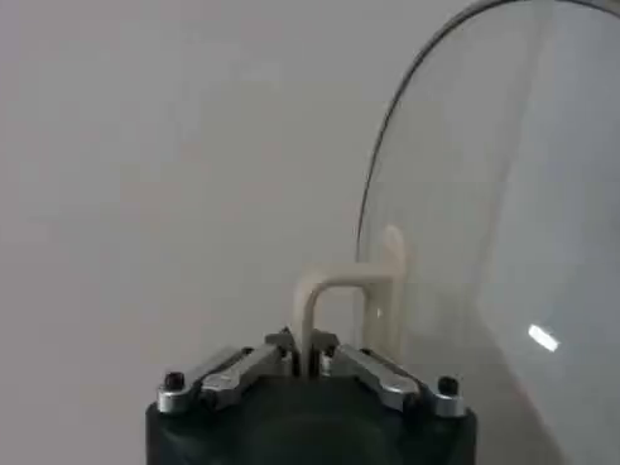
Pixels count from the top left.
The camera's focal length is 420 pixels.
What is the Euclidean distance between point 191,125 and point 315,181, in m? 0.166 meters
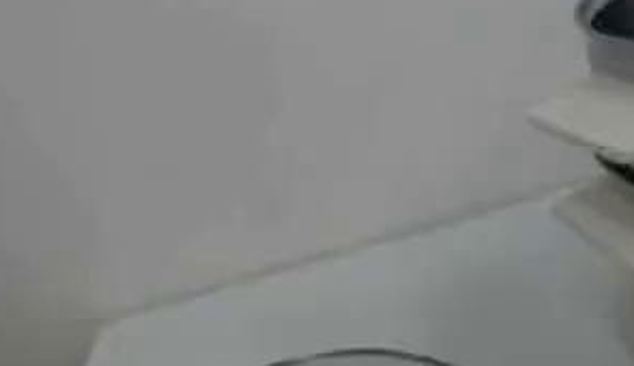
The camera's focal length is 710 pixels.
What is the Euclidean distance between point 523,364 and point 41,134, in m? 0.470 meters
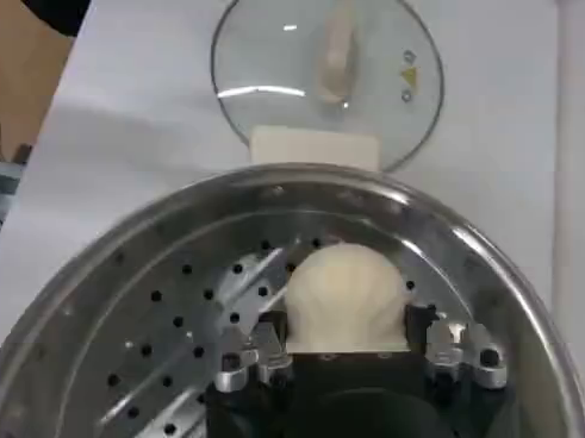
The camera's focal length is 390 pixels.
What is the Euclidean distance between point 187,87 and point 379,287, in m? 0.357 meters
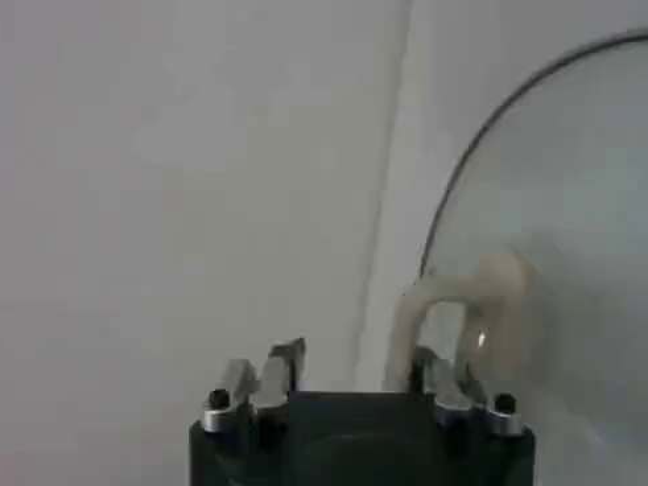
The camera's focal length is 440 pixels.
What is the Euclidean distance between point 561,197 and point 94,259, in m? 0.452 meters
